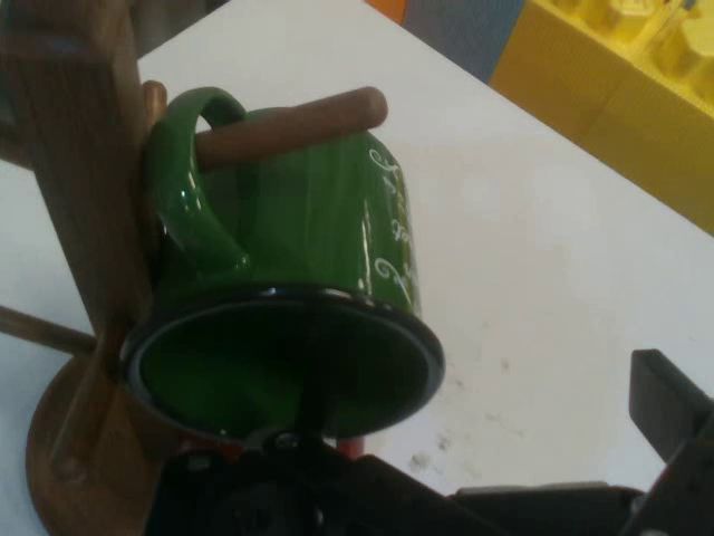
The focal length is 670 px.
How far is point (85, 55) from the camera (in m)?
0.130
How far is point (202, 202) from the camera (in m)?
0.162
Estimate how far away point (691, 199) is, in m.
0.864
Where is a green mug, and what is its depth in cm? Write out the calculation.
Position in the image: (324, 231)
Edge pixels: (161, 256), (416, 286)
Size in pixels = √((416 - 161)² + (286 - 256)²) = 257 px
Physical size ≈ 7.3 cm
Depth = focal length × physical size / size in pixels = 670 × 7.3 / 257 = 19.0 cm
